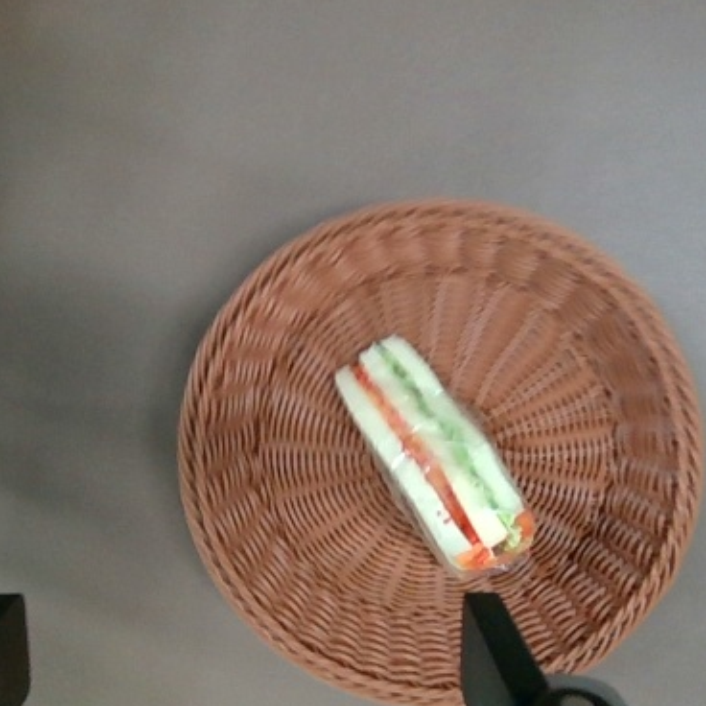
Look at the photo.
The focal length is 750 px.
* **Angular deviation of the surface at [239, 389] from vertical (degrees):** 29 degrees
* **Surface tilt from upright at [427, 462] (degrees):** 47 degrees
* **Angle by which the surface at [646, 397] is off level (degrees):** 61 degrees
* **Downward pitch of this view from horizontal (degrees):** 81 degrees
